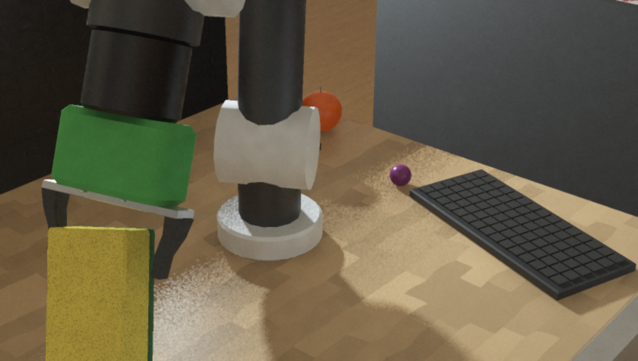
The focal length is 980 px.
At what distance from the camera does the keyboard at (523, 234) appear? I need it in metres.
Answer: 1.27 m
Need depth of the spot at (43, 37) from the camera. I need it in metres.
Answer: 1.47 m
Is the spot at (291, 7) further back in the scene than the spot at (231, 189)? Return a boolean.
Answer: False
I need the actual distance from the ball at (400, 175) to the keyboard at (523, 234), not the on-screen one. I need it in metres.
Answer: 0.21 m
How far away from the viewer does the ball at (400, 175) sit? I need it in metres.
Answer: 1.40 m
